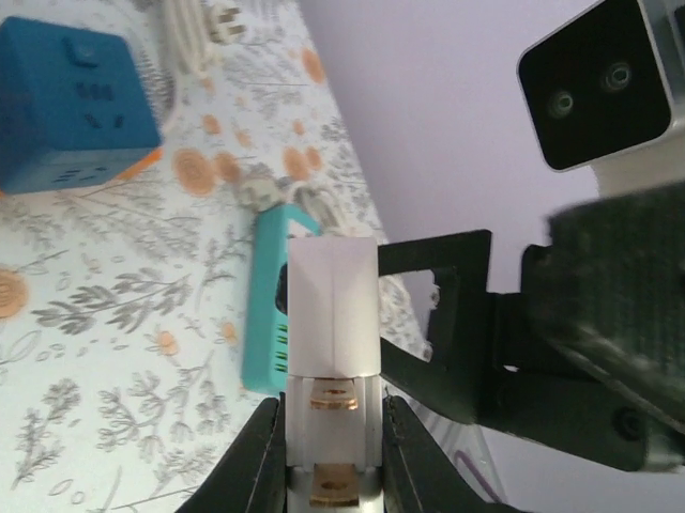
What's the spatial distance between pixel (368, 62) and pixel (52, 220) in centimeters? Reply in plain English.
The distance from pixel (368, 62) to pixel (52, 220) is 48.9 cm.
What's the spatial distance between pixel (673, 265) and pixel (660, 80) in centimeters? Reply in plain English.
The distance from pixel (673, 265) to pixel (660, 80) is 9.3 cm.
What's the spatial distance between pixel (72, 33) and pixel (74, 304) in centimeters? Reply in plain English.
The distance from pixel (72, 33) to pixel (74, 304) is 14.6 cm.
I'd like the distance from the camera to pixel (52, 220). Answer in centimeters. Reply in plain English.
The image puts pixel (52, 220) at a depth of 26.5 cm.
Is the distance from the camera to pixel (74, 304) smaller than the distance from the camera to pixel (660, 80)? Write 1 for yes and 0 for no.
0
